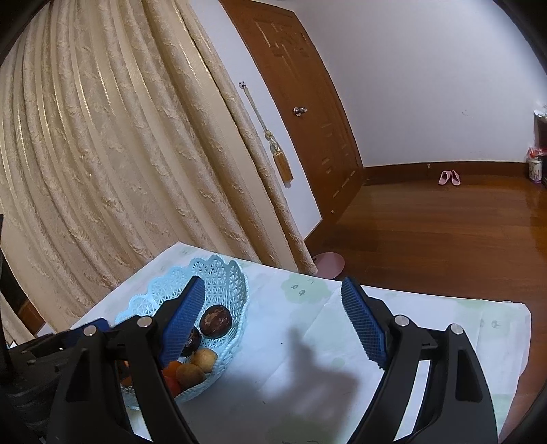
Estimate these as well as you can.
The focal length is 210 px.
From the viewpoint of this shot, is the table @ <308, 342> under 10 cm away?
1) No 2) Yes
1)
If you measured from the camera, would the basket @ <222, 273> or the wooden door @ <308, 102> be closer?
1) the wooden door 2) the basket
2)
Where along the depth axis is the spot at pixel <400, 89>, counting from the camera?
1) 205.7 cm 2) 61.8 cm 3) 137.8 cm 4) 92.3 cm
3)
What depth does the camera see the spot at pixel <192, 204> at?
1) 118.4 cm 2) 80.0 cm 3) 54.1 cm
2)
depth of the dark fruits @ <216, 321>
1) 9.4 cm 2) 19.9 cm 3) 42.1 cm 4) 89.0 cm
2)
